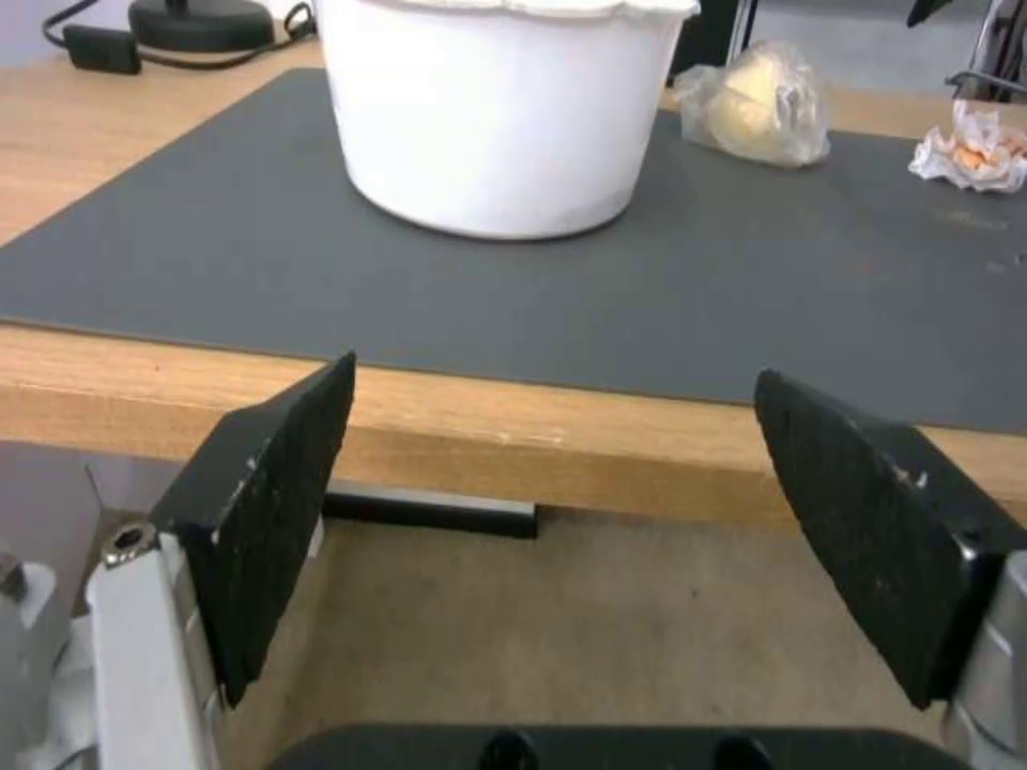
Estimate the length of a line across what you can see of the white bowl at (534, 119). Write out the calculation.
Physical size ≈ 17.3 cm
Edges: (336, 119), (654, 119)
Size in the image = 654 − 336 = 318 px
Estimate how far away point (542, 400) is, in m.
0.20
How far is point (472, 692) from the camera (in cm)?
94.8
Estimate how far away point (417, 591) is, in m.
1.07
